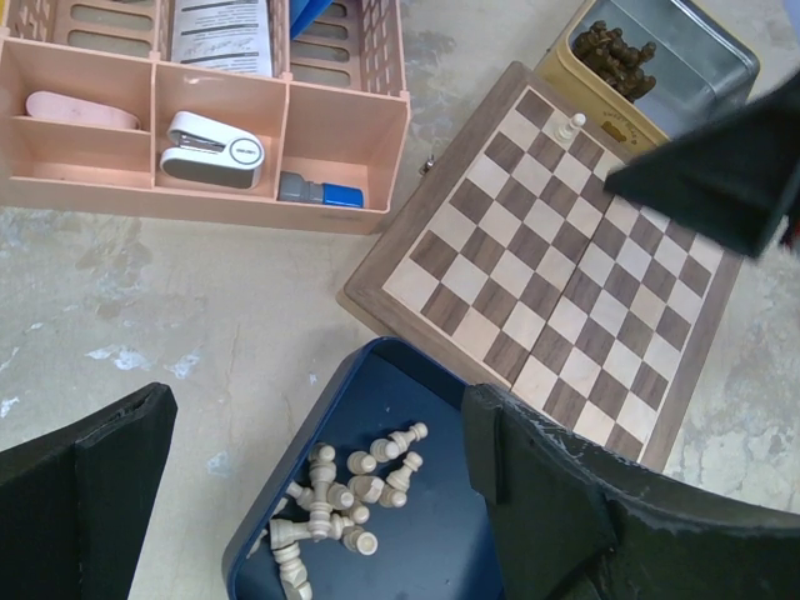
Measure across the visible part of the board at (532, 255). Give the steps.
Actual span ≈ 28.6 cm
Endpoints: (423, 179), (699, 372)
Span in the image = √((699 − 423)² + (372 − 179)²) = 337 px
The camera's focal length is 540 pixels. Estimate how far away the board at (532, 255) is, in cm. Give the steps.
Depth = focal length × actual span ÷ span in the image = 540 × 28.6 ÷ 337 = 45.8 cm
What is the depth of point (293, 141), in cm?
39.9
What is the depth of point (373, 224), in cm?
40.4
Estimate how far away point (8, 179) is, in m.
0.323
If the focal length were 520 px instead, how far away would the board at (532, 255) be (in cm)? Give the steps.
Depth = focal length × actual span ÷ span in the image = 520 × 28.6 ÷ 337 = 44.1 cm
